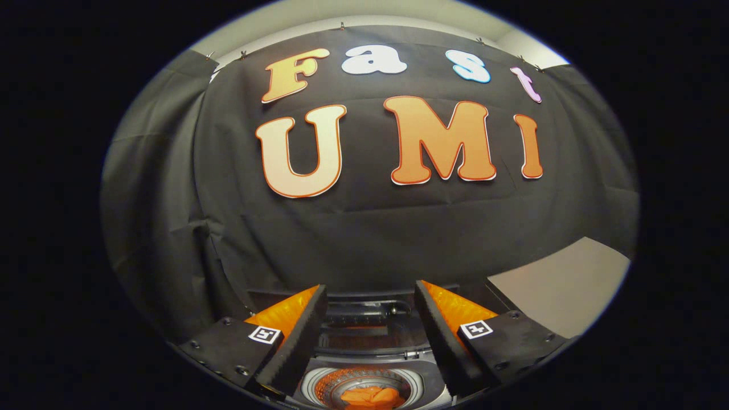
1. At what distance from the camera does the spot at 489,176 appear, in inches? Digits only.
22.0
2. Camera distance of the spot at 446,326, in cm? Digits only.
7.6
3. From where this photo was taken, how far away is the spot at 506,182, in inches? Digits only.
22.2
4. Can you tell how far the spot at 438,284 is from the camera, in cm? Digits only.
63.8
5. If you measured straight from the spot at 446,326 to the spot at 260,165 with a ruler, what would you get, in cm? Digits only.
73.8
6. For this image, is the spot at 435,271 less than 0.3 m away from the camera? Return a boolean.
false
